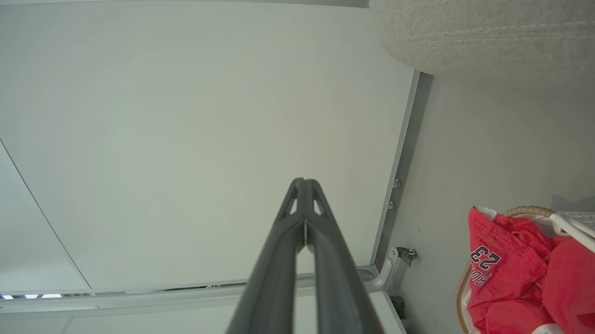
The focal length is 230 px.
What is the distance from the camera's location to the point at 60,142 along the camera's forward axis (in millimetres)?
580

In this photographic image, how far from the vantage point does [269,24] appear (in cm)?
53.2

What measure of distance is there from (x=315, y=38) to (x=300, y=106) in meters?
0.167

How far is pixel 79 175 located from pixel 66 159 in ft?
0.177

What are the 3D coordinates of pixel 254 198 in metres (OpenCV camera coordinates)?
(-0.145, 0.046, 0.748)

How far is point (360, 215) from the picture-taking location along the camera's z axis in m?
0.828

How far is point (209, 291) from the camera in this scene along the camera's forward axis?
2.917ft

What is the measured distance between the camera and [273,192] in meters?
0.753

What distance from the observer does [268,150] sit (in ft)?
2.212

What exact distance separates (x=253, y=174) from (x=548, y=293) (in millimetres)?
653

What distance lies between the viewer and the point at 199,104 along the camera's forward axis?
23.24 inches

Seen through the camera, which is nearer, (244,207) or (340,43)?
(340,43)

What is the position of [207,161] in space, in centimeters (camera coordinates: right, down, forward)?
(-27.0, -7.0, 66.8)

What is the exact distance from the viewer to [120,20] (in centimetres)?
48.2

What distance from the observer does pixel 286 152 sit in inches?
26.91

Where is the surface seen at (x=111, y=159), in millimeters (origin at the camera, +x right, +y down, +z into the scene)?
(-529, -71, 624)

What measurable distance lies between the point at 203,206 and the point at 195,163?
14.9 cm

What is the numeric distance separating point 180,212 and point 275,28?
606 millimetres

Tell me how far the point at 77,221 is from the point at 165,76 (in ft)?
1.861

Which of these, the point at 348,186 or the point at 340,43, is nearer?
the point at 340,43

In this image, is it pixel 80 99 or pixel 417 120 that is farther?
pixel 417 120
